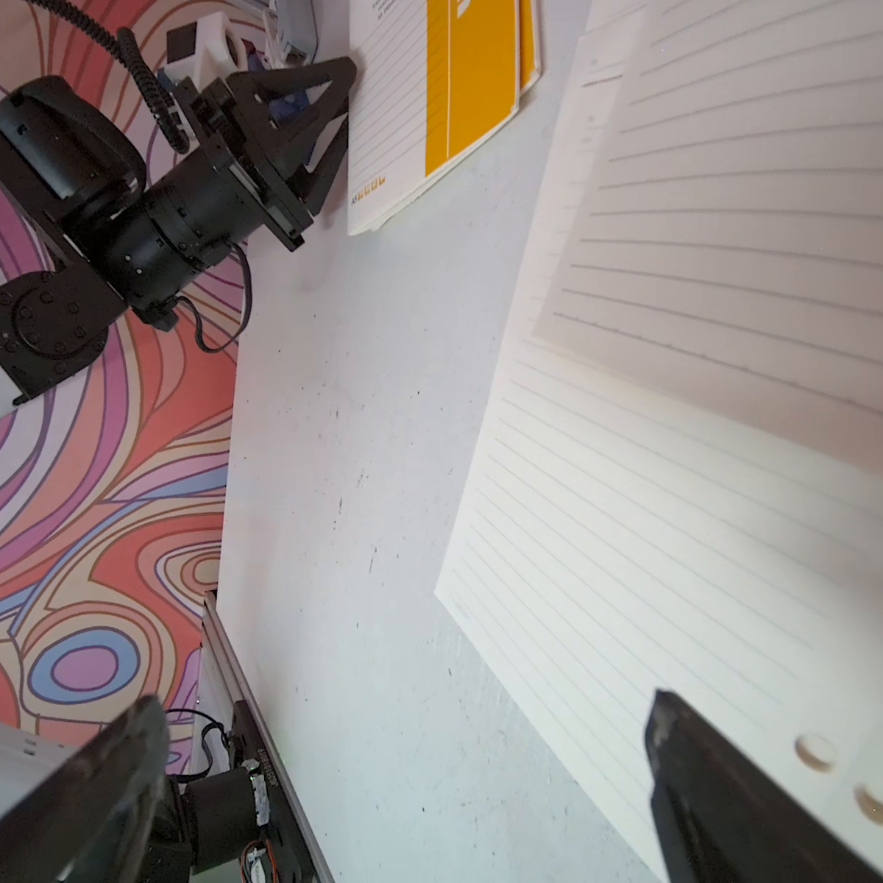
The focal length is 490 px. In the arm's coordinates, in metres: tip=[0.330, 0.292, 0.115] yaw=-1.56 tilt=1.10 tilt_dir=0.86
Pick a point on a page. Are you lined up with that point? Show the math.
Page: at (853, 259)
Going straight down, the gripper lands at: (686, 655)
Gap right in the image ≈ 0.052 m
Gap up in the image ≈ 0.094 m
Image right, in the arm's axes = (cos(yaw), sin(yaw)) = (cos(-1.56), sin(-1.56)) = (0.011, -1.000)
Image up, in the arm's axes = (-sin(yaw), cos(yaw)) = (1.000, 0.011)
Move = gap right × image right + gap up × image up = 0.052 × (0.011, -1.000) + 0.094 × (1.000, 0.011) = (0.095, -0.051) m
New position = tip + move = (0.330, 0.292) + (0.095, -0.051) = (0.425, 0.241) m
Length of the move = √(0.095² + (-0.051)²) = 0.108 m
Lined up (within 0.02 m)? 0.108 ≥ 0.02, so no
